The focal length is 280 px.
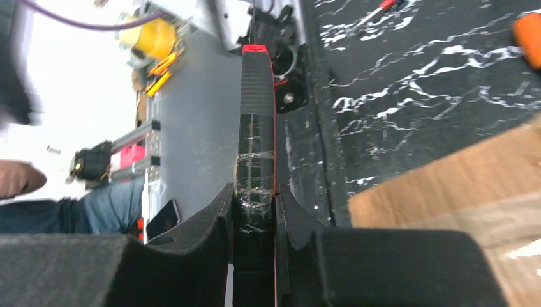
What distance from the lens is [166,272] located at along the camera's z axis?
1.91 inches

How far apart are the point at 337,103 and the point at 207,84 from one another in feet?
1.23

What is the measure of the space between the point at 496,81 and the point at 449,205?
0.859 ft

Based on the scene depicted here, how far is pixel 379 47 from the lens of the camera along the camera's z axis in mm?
444

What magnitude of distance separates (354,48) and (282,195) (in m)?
0.43

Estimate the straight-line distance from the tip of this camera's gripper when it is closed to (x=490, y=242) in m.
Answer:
0.14

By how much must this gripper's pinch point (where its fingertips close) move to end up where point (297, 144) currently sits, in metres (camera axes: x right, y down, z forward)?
(0.057, -0.039, 0.364)

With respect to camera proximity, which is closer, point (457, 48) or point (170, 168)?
point (457, 48)

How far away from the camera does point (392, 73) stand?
16.78 inches

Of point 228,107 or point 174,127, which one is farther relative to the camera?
point 174,127

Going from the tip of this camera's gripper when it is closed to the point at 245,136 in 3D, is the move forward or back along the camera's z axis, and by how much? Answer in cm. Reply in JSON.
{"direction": "back", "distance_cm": 2.4}

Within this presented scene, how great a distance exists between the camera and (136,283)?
1.64 inches

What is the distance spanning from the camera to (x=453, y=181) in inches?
7.51

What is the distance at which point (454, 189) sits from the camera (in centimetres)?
18.8

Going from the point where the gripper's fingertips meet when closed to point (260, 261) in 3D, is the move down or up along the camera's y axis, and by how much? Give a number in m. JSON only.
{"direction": "down", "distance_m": 0.024}

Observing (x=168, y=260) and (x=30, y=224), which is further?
(x=30, y=224)

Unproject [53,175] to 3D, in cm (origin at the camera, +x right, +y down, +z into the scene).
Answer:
(-76.1, 6.7, 95.9)

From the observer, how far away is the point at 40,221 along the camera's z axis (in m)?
0.91

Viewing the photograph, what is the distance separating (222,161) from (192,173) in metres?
0.11

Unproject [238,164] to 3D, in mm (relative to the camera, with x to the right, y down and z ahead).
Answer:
(-14, 3, 122)

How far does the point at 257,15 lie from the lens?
16.79 inches

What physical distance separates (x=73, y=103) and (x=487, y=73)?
2036mm

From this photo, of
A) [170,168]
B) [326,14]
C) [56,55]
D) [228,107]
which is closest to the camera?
[326,14]

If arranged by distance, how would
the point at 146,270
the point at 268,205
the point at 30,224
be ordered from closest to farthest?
1. the point at 146,270
2. the point at 268,205
3. the point at 30,224

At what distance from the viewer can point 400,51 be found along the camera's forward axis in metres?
0.42

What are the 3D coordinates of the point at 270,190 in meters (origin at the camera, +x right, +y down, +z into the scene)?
(0.000, 0.015, 0.119)

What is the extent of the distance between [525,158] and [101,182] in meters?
1.14
